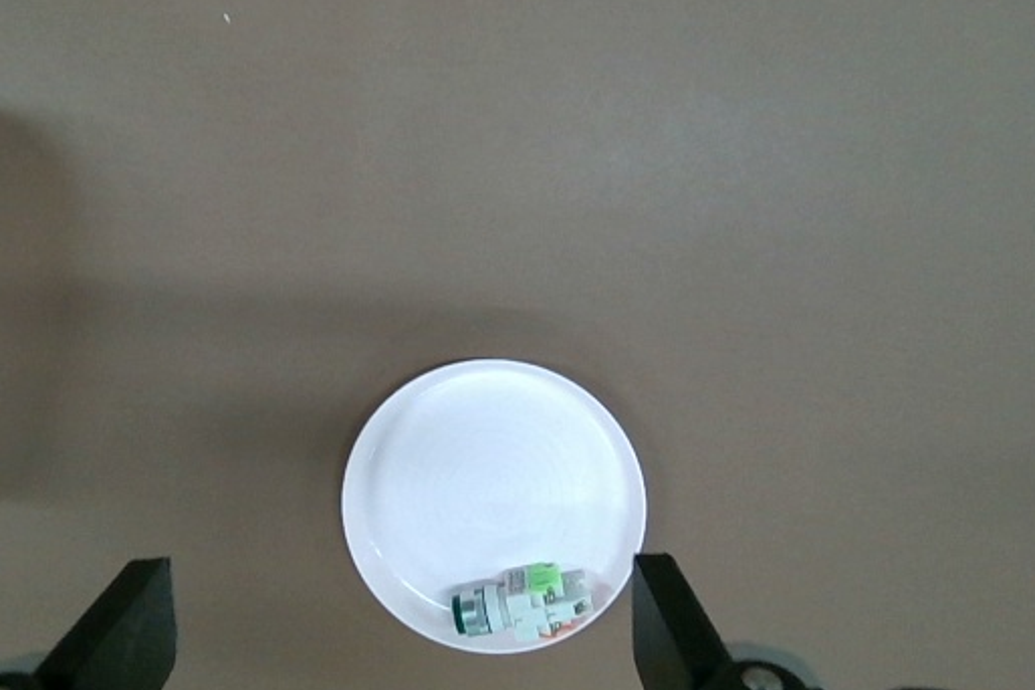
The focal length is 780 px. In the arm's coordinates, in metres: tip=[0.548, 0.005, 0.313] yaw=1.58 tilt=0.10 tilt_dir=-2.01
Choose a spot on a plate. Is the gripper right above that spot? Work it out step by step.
Plate: pixel (493, 467)
Where the gripper would land: (479, 346)
Offset right in the image ~ 0.008 m
Offset up in the image ~ -0.075 m
Image right, in the arm's axes = (cos(yaw), sin(yaw)) = (cos(1.58), sin(1.58)) = (-0.009, 1.000)
Image up, in the arm's axes = (-sin(yaw), cos(yaw)) = (-1.000, -0.009)
Move = offset right * image right + offset up * image up = 0.008 * (-0.009, 1.000) + (-0.075) * (-1.000, -0.009) = (0.075, 0.009) m
Goal = tip + move = (0.548, 0.005) + (0.075, 0.009) = (0.623, 0.014) m
Length of the move = sqrt(0.075**2 + 0.009**2) = 0.076 m
Lined up (within 0.02 m)? 0.076 >= 0.02, so no
